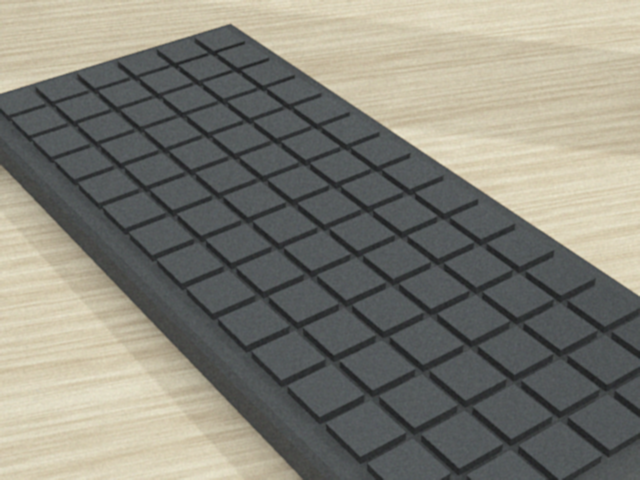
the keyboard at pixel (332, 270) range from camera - 40.5 centimetres
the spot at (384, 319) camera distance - 38.5 centimetres
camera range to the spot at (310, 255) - 41.2 centimetres
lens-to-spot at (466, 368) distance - 36.6 centimetres
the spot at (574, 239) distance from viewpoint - 44.9 centimetres
